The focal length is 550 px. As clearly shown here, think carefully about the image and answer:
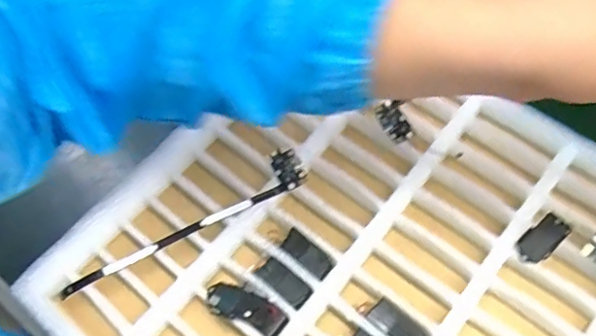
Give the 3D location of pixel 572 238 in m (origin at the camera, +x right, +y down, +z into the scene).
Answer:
(0.189, 0.049, 0.371)

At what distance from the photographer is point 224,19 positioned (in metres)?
0.25

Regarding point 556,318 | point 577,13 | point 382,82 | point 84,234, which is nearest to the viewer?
point 577,13

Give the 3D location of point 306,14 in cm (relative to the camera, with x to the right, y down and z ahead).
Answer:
(0.4, -6.9, 24.7)

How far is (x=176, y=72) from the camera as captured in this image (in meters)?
0.27

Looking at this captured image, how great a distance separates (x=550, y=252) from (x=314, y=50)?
22.6cm

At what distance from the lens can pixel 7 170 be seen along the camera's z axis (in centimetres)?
29.4

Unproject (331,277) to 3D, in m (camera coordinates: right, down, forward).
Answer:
(0.023, 0.075, 0.380)

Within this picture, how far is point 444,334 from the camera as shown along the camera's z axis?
35.8 centimetres

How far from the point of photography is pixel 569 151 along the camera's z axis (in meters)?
0.40

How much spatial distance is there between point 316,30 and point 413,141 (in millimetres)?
196

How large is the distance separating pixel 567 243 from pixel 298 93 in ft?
0.76

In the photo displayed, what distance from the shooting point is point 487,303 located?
372 mm

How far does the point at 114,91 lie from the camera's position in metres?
0.28

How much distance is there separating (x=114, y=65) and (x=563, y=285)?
0.31 metres

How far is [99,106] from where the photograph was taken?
11.25 inches

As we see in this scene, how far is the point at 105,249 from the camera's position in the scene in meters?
0.41

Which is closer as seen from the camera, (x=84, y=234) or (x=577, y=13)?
(x=577, y=13)

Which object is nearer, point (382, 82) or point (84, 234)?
point (382, 82)

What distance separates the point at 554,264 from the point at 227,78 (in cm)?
26.0

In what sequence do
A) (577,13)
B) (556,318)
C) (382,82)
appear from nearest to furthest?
(577,13)
(382,82)
(556,318)

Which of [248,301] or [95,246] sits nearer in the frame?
[248,301]

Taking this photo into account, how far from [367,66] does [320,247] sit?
0.17m
